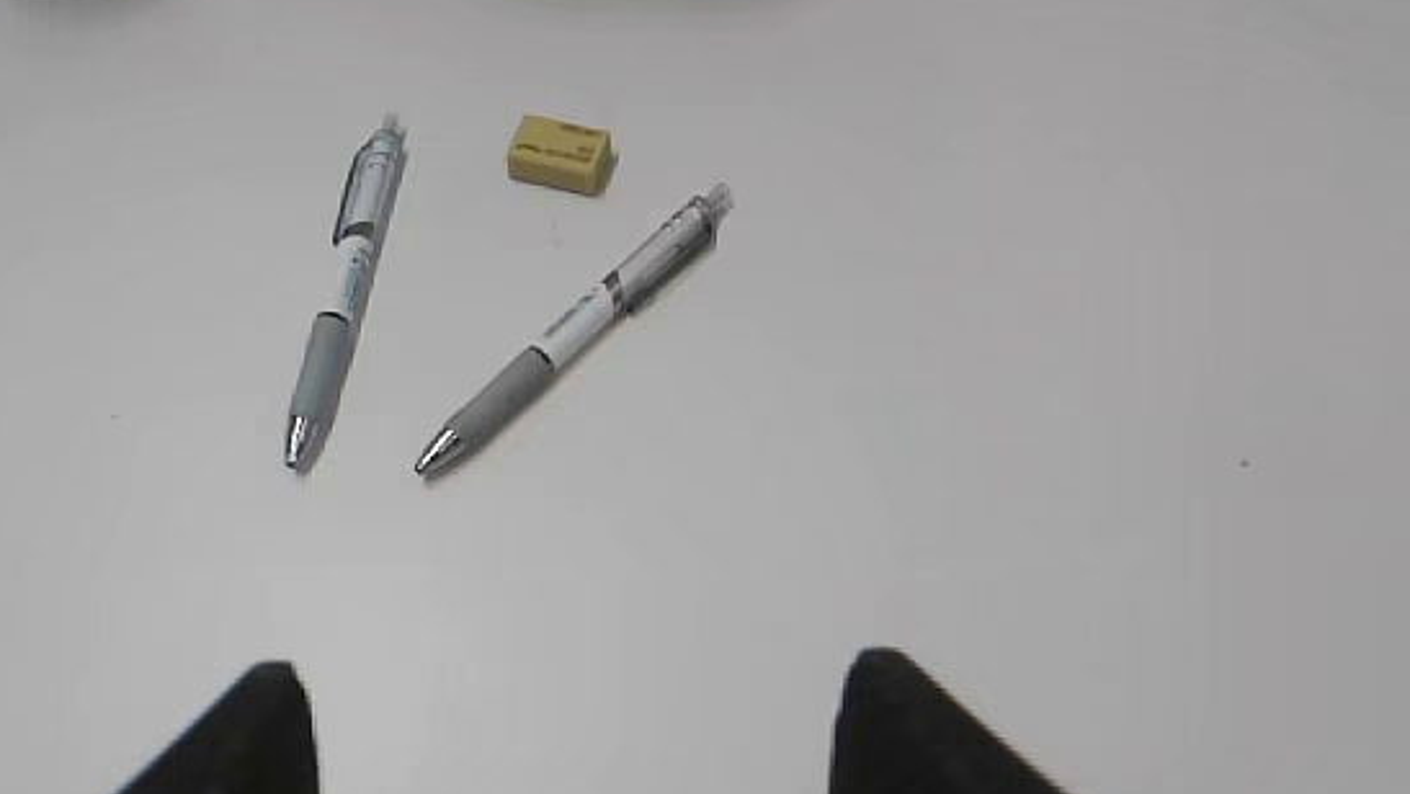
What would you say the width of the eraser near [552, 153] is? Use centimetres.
I'd say 2.2cm.
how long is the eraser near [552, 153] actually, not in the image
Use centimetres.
I'd put the eraser near [552, 153] at 3.6cm.
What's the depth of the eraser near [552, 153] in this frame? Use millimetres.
About 434mm from the camera.
